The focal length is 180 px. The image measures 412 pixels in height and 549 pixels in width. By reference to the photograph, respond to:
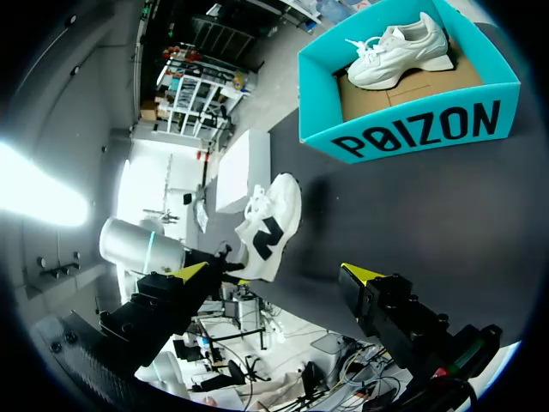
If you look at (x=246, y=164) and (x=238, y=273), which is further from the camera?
(x=246, y=164)

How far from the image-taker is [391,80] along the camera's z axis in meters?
0.273

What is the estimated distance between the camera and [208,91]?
3.512m

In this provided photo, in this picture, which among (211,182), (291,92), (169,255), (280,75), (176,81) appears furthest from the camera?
(176,81)

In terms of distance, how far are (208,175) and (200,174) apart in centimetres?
34.0

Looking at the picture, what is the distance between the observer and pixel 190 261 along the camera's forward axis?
351mm

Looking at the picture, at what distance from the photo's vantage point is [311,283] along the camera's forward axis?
0.462m

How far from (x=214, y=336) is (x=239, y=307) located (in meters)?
0.836

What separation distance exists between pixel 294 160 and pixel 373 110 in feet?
0.994

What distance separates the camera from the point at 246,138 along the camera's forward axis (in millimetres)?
686

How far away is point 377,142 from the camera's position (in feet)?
0.872

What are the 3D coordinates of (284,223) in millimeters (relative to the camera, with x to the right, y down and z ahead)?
(19, 49, 418)

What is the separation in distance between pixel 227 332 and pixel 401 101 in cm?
288.0

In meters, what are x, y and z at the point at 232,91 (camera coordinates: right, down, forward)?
(-0.869, -2.198, 3.050)

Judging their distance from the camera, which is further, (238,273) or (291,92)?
(291,92)

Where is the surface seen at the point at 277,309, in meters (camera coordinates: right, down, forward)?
(0.017, 1.173, 1.748)

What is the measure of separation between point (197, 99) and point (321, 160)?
14.459ft

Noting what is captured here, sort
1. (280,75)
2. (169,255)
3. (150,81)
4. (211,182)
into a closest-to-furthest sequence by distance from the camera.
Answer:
(169,255) → (211,182) → (280,75) → (150,81)

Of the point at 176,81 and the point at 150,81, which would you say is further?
the point at 150,81

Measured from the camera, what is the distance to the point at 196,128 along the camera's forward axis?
14.120ft

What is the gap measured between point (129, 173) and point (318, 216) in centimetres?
516.8

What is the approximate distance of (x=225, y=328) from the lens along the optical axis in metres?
2.040

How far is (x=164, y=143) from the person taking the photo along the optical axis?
13.729 feet
